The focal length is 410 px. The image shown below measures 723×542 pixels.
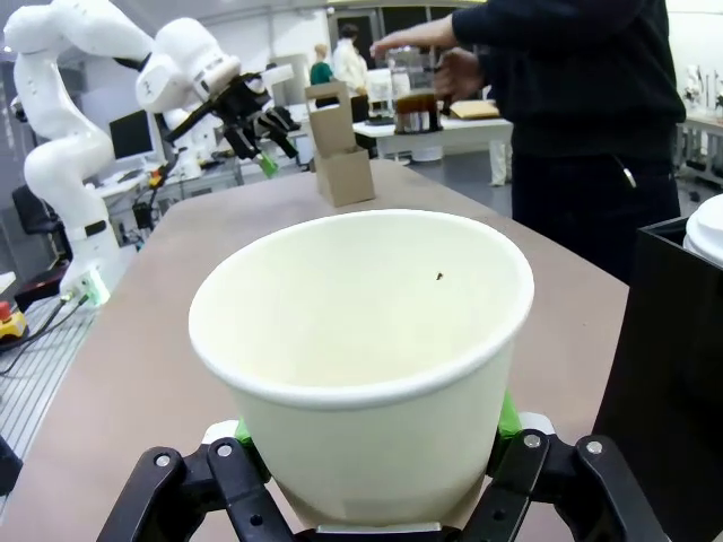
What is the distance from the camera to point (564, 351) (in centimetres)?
30.3

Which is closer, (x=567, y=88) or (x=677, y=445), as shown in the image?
(x=677, y=445)

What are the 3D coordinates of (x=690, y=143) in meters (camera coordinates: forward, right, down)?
(3.811, 4.175, -1.727)

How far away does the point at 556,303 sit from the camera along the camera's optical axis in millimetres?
365

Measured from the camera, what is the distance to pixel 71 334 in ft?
2.39

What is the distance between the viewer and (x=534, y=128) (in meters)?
0.56

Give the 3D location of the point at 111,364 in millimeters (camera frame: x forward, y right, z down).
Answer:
(370, -262, 88)

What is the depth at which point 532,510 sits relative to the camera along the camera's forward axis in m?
0.19

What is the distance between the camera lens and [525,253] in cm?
46.7

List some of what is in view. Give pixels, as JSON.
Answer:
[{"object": "brown drink", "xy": [417, 111]}, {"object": "empty cup", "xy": [362, 340]}]

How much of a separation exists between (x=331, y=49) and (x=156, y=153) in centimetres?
412.6

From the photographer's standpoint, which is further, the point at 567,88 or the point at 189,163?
the point at 189,163

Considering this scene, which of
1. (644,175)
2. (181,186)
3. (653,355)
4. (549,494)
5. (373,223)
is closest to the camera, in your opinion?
(549,494)

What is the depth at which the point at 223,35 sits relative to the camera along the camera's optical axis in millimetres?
5184

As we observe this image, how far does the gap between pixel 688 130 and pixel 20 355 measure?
20.065 feet

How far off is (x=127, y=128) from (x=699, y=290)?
345.5 centimetres

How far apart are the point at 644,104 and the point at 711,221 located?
42.5 centimetres

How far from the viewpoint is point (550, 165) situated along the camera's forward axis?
56.1 centimetres
